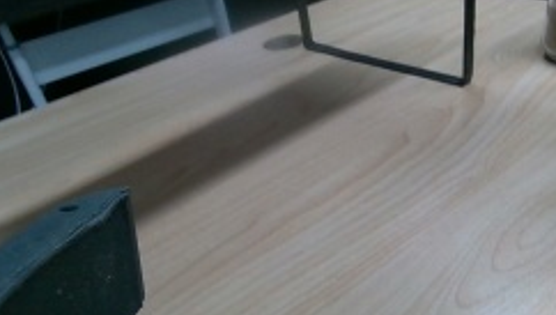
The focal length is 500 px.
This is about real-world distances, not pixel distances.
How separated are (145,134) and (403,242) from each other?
0.200 metres

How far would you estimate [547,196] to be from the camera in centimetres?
22.6

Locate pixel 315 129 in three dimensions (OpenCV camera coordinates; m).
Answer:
(0.025, -0.017, 0.316)

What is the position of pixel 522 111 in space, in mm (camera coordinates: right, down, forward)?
(151, -29, 295)

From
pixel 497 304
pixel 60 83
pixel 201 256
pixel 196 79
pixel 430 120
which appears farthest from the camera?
pixel 60 83

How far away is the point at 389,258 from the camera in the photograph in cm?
20.8

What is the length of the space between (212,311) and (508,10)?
0.411 m

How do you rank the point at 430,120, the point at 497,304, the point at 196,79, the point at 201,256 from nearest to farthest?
the point at 497,304, the point at 201,256, the point at 430,120, the point at 196,79

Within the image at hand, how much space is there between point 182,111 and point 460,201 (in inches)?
8.38

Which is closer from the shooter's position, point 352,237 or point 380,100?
point 352,237

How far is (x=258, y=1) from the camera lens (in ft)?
7.246

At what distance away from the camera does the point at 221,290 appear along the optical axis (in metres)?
0.209

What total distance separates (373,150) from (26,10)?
187mm

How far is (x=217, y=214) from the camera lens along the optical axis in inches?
10.05

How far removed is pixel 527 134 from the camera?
273mm

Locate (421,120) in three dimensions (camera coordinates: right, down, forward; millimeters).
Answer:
(90, -23, 305)

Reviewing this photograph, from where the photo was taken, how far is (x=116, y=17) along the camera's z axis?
1.841 meters

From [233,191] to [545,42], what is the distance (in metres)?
0.254

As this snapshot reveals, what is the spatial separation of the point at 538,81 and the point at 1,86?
194.3cm

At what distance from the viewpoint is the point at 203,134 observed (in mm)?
333

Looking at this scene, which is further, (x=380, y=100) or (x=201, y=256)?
(x=380, y=100)

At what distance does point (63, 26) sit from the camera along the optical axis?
185.4 centimetres
